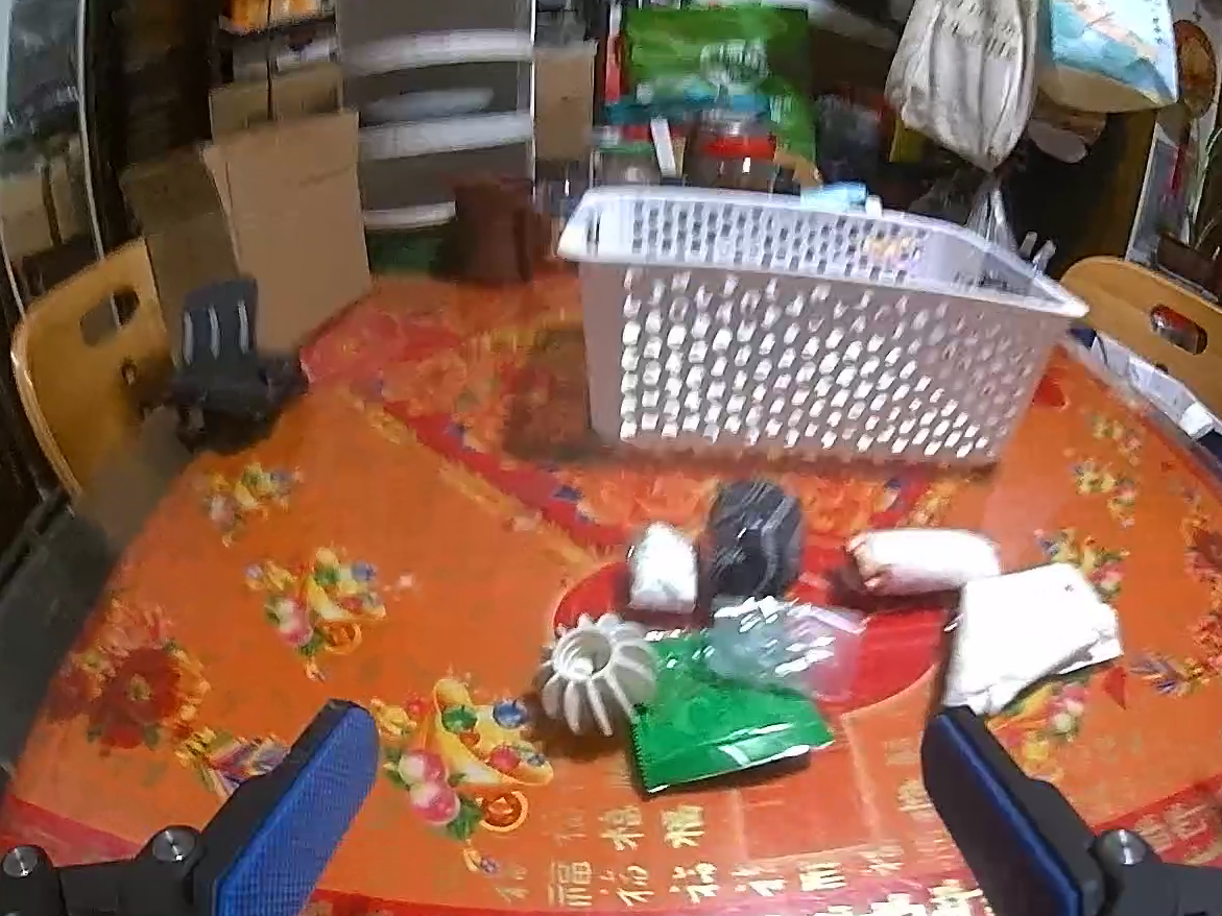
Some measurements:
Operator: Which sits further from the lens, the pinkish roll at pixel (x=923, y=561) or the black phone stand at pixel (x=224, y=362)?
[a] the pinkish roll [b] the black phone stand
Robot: b
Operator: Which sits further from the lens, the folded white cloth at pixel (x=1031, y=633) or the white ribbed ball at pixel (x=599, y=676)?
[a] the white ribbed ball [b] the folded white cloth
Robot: b
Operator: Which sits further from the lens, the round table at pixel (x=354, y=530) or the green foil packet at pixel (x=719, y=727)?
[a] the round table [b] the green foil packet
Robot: a
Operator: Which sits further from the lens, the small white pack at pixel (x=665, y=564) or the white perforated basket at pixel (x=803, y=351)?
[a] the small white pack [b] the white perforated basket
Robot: b
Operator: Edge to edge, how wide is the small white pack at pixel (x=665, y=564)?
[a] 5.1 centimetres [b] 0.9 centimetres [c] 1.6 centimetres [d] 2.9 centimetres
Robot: d
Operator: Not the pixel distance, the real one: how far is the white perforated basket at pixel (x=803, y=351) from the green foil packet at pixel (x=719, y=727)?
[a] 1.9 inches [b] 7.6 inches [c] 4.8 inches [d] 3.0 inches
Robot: b
